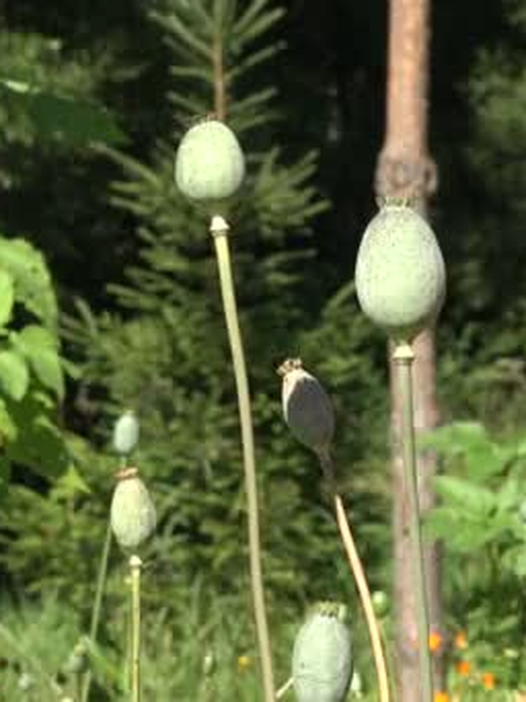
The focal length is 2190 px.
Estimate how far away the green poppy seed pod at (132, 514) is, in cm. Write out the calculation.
Edge pixels: (132, 468), (131, 550)
True span ≈ 5.9 cm
Span in the image = √((132 - 131)² + (550 - 468)²) = 82 px
Depth = focal length × true span / span in the image = 2190 × 5.9 / 82 = 157.6 cm
